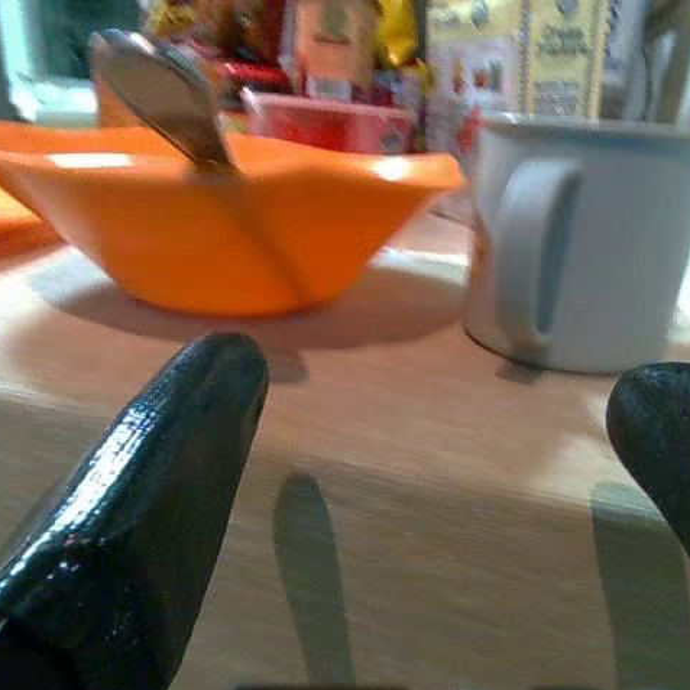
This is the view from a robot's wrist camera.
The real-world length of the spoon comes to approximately 3.4 cm.
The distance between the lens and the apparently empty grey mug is 17.3 cm.
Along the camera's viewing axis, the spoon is 11.6 cm out.
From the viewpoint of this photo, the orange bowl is 15.4 cm away.
